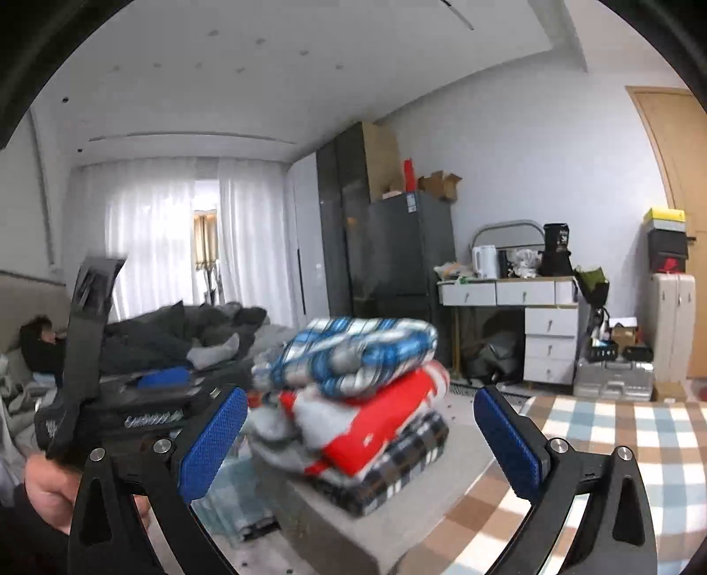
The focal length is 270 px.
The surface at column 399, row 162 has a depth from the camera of 2.32 m.
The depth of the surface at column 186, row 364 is 1.10 m.
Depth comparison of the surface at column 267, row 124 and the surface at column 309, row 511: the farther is the surface at column 267, row 124.
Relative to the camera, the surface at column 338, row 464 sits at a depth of 0.26 m.
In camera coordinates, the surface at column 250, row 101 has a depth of 1.68 m.
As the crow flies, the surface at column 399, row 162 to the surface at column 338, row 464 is 2.60 m.
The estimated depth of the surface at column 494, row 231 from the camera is 1.78 m.
